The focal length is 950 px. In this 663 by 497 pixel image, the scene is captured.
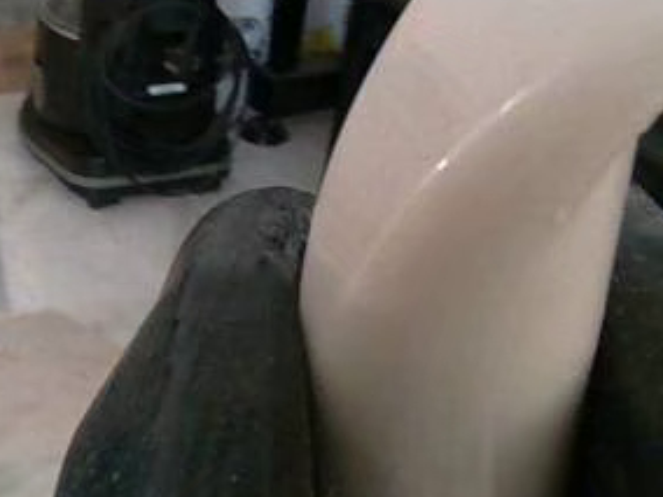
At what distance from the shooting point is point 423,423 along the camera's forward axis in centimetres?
6.6

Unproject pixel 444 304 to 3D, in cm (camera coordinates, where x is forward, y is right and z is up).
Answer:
(6.1, 0.7, -0.3)

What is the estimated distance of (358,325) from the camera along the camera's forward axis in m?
0.06

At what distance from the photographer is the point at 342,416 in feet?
0.22

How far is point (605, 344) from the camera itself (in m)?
0.07

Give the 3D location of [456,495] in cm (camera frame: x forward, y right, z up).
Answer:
(7.0, 0.9, -1.8)

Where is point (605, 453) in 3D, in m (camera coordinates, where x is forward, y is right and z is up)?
(0.066, 0.018, -0.014)

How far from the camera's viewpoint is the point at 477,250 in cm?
5.8

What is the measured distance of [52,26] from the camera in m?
1.35

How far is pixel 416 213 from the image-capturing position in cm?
5.8

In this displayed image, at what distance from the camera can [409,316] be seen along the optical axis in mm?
62

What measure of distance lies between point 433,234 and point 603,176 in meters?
0.01

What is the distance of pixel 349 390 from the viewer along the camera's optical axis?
6.7 cm
